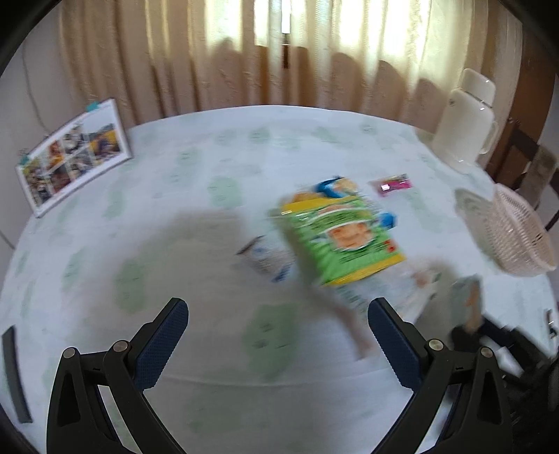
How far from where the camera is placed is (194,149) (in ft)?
1.122

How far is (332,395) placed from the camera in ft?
0.430

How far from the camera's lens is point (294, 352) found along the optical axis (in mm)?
154

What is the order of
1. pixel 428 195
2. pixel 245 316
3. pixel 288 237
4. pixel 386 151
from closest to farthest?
1. pixel 245 316
2. pixel 288 237
3. pixel 428 195
4. pixel 386 151

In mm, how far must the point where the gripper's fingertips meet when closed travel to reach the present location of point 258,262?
69

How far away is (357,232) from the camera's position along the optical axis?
0.589 ft

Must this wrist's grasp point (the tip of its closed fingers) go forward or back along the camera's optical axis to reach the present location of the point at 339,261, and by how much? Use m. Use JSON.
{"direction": "forward", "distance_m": 0.028}

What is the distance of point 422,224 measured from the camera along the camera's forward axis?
24.2 centimetres

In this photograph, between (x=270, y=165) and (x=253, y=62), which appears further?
(x=253, y=62)

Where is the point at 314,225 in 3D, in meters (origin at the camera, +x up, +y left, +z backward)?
(0.010, -0.031, -0.178)

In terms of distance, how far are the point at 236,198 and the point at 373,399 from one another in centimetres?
26.1

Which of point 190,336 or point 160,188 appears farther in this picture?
point 160,188

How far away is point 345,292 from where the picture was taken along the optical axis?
0.498 feet

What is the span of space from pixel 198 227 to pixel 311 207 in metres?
0.127

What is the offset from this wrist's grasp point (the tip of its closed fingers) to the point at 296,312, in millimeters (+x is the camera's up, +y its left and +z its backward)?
(-30, -16, -45)

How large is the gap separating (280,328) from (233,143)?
31.4cm

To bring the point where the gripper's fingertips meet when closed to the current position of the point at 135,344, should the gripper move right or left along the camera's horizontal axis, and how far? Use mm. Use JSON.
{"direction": "left", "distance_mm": 57}

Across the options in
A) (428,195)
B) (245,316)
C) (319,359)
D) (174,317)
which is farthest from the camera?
(428,195)

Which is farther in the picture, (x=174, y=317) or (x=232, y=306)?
(x=232, y=306)

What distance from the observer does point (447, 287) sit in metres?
0.184

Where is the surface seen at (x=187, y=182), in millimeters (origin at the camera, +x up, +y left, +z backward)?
(78, 131, -283)

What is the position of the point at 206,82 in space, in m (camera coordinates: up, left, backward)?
(0.594, 0.277, -0.635)

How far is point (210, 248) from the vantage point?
8.47 inches

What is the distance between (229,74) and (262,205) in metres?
0.775

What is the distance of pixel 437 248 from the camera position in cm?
21.8

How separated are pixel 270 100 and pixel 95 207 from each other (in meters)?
0.735

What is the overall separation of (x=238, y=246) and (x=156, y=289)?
0.317ft
